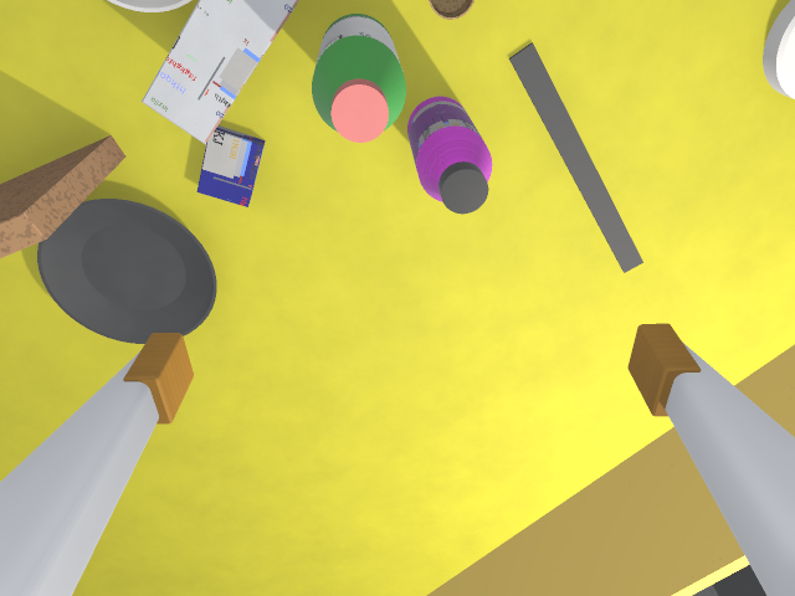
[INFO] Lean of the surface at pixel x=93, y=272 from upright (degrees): 90
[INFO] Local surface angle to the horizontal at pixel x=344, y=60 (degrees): 65
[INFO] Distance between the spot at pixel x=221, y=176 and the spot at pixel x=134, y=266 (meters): 0.129
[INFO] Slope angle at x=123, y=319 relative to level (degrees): 25
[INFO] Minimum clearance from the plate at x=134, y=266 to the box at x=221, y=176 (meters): 0.031
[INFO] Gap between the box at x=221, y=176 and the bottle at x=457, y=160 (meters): 0.115
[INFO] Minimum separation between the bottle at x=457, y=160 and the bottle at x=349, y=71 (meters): 0.032
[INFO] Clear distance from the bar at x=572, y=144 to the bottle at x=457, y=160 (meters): 0.048
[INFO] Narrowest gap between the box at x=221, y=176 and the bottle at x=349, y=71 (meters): 0.072
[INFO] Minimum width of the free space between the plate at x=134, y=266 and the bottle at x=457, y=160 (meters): 0.198
